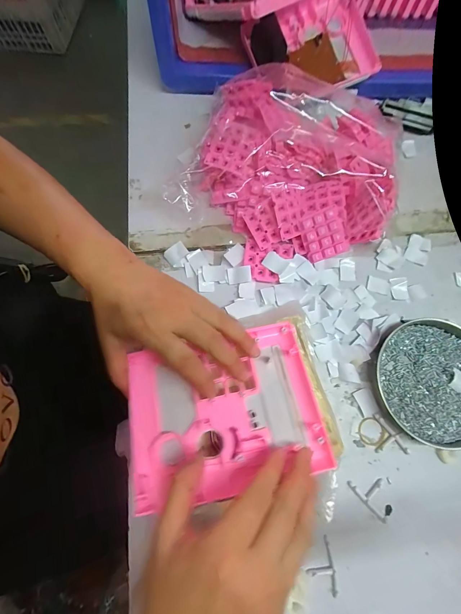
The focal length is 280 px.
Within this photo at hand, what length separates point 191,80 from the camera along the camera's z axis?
420 mm

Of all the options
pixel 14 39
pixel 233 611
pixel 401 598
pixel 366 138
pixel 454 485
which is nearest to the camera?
pixel 233 611

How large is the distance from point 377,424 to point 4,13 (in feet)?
6.64

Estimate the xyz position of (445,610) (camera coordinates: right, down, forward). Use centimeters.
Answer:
(20.9, 29.6, 27.3)

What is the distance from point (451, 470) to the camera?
30.8cm

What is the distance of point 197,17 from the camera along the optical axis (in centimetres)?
42.6

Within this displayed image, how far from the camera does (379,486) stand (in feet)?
0.98

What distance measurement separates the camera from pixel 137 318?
9.06 inches

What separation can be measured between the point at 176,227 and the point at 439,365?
14.26 inches

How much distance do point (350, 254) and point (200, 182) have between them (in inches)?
8.62

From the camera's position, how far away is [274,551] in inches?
7.00

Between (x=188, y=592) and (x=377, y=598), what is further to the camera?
(x=377, y=598)

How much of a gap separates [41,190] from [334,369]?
0.36m

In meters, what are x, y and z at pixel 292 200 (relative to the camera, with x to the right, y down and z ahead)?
(0.074, -0.127, 0.333)

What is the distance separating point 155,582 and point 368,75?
59.3 cm

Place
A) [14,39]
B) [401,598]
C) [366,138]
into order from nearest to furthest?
[401,598], [366,138], [14,39]

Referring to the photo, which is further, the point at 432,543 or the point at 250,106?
the point at 250,106

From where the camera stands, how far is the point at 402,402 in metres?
0.32

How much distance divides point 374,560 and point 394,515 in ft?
0.15

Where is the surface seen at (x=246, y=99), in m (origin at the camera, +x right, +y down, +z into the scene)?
(0.021, -0.266, 0.360)

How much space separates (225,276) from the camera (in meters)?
0.36

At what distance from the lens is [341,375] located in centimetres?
32.7

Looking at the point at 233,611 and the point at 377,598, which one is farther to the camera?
the point at 377,598
